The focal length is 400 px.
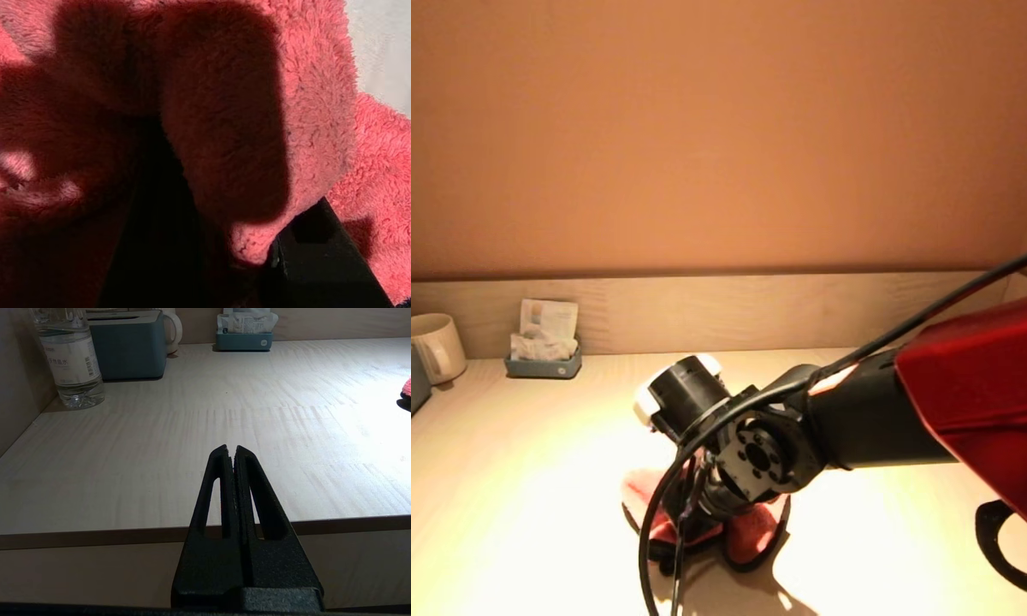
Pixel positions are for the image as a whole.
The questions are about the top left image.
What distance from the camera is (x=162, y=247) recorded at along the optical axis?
80mm

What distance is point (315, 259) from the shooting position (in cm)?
8.2

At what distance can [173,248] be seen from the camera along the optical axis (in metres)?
0.080

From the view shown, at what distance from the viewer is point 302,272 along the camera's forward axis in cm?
8.0

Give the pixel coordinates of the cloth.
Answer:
(236, 37)

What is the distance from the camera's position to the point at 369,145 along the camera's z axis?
0.120m
